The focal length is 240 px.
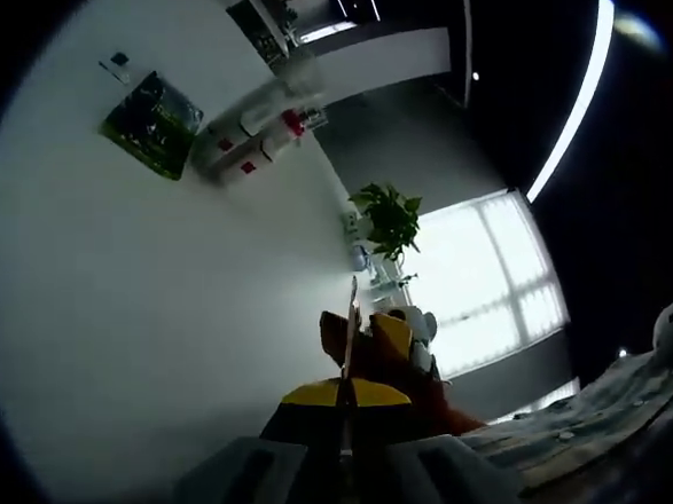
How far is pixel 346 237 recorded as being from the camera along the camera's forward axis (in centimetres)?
105.2

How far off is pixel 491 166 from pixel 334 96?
6.635 ft

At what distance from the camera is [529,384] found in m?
1.605

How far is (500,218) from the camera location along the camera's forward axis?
219.0 centimetres

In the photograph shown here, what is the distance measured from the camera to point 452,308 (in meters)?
2.121

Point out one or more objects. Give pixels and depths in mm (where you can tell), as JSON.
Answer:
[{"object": "potted plant", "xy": [388, 217], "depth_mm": 1064}, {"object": "white wall", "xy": [138, 322], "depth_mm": 128}, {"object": "bright window", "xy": [487, 276]}]

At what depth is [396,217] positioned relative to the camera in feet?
3.504

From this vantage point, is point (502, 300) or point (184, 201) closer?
point (184, 201)

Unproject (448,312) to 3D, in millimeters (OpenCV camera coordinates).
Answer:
(1092, 574, 2124)

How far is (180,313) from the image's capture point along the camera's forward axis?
17.2 centimetres

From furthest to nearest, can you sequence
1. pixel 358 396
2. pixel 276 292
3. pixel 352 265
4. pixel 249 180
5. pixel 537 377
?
pixel 537 377
pixel 352 265
pixel 249 180
pixel 276 292
pixel 358 396

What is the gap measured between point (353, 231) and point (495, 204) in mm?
2102

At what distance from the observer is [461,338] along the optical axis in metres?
2.008

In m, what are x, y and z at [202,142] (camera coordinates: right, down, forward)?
(-0.162, -0.135, 0.239)

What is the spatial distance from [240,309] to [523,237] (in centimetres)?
278.9

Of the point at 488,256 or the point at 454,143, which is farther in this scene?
the point at 454,143

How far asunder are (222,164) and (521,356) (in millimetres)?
2726

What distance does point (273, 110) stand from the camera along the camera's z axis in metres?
0.237
